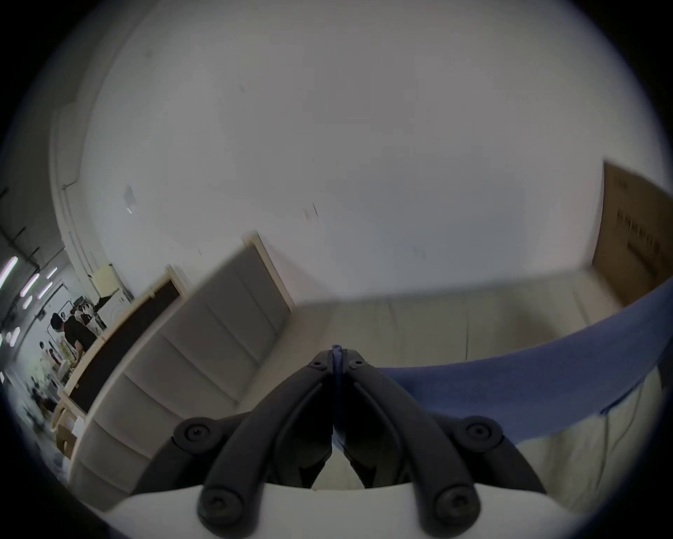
In this picture, how far from the camera is point [239, 157]? No need to be exact.
Approx. 60 cm

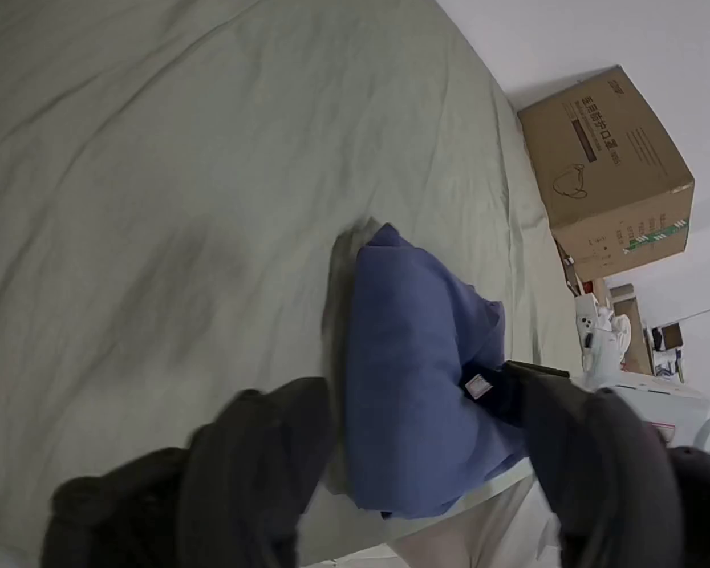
In this picture, how far from the camera is point [380, 117]? No need to be exact.
Approx. 31 cm

